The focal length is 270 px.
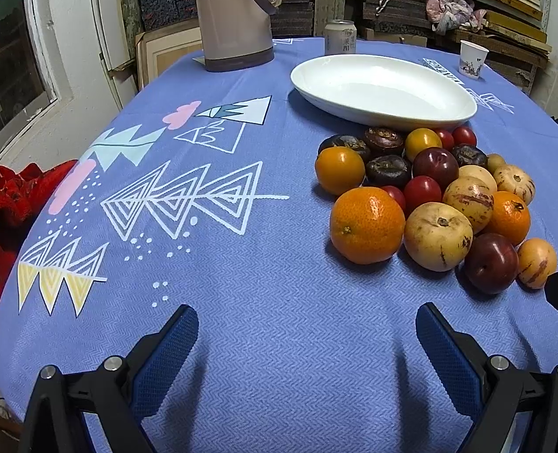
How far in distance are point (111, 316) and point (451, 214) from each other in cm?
24.1

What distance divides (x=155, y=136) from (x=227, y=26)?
295 mm

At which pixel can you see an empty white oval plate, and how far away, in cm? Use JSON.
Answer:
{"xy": [395, 106], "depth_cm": 30.5}

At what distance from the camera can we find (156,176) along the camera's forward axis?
259mm

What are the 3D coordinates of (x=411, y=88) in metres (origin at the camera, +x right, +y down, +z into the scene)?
(0.203, -0.220, 0.348)

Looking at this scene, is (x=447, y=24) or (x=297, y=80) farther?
(x=447, y=24)

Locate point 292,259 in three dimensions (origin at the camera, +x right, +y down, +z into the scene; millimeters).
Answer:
(9, 22, 178)

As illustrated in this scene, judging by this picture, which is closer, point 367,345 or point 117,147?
point 367,345

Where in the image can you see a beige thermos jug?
[236,1]

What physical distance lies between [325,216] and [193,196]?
0.383 ft

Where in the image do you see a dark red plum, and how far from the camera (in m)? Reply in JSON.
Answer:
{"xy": [490, 262], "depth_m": 0.127}

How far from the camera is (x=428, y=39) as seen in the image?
107.9 centimetres

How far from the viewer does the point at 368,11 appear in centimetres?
103.7

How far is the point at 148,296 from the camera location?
0.551ft

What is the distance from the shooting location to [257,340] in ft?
0.469

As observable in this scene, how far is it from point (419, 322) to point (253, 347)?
0.089 metres

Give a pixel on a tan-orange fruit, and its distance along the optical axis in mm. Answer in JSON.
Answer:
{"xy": [537, 262], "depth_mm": 124}

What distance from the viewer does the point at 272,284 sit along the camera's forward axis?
168 mm

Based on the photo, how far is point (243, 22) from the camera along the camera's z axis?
16.43 inches

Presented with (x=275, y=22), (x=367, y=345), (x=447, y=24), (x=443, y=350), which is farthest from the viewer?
(x=275, y=22)

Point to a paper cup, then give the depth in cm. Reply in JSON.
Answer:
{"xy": [473, 59], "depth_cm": 40.4}

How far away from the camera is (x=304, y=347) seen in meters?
0.138
